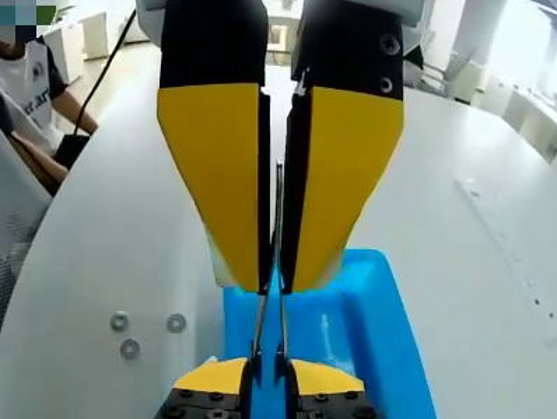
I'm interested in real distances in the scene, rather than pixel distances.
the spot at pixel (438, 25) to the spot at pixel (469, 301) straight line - 393.5 cm
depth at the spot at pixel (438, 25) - 278.1 cm
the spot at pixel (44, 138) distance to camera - 58.9 cm
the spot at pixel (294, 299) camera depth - 23.3 cm
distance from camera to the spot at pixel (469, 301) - 25.3 cm
